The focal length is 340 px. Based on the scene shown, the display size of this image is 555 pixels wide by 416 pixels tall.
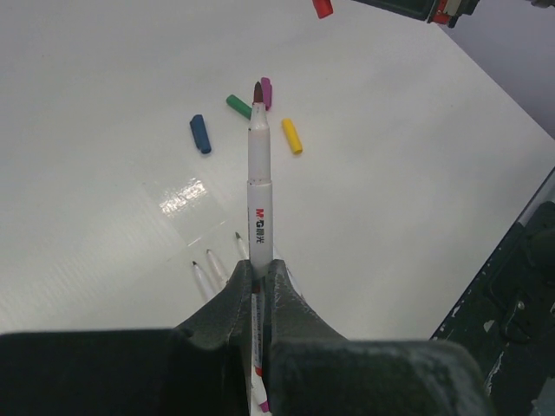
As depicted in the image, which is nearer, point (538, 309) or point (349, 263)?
point (349, 263)

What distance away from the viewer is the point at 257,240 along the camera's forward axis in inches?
5.08

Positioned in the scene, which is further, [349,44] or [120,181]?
[349,44]

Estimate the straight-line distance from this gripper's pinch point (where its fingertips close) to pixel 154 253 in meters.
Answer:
0.17

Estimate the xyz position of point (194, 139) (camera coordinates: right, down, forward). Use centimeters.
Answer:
(-8.8, -7.2, 34.0)

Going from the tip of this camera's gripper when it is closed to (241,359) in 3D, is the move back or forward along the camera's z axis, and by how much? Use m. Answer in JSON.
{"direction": "back", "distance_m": 0.080}

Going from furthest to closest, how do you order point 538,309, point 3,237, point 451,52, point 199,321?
point 451,52, point 538,309, point 3,237, point 199,321

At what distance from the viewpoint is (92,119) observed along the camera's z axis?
12.58 inches

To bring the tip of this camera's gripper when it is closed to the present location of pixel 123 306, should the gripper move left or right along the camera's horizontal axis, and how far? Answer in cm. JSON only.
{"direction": "left", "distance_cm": 11.6}

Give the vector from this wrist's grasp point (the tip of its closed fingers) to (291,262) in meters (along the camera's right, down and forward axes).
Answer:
(0.017, 0.023, 0.171)

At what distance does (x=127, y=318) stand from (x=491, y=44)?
2.243ft

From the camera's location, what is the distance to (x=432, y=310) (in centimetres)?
34.2

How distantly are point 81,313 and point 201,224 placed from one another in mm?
116

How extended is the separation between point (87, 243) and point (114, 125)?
4.76 inches

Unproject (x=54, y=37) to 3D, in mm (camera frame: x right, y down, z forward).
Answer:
(-235, -179, 344)

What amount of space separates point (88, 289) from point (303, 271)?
180 millimetres

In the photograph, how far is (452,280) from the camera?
36.6cm

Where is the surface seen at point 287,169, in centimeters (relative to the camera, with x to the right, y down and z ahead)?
(0.6, -4.4, 36.2)

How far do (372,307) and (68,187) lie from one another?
11.65 inches

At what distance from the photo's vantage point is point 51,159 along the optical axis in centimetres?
29.2

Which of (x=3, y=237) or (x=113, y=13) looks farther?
(x=113, y=13)

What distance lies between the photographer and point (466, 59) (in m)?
0.56

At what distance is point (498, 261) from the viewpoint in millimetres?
391

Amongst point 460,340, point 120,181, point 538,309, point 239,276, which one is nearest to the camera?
point 239,276

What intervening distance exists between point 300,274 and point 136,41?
12.32 inches

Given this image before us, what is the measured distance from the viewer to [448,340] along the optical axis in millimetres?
331

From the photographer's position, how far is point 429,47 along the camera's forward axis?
54.5cm
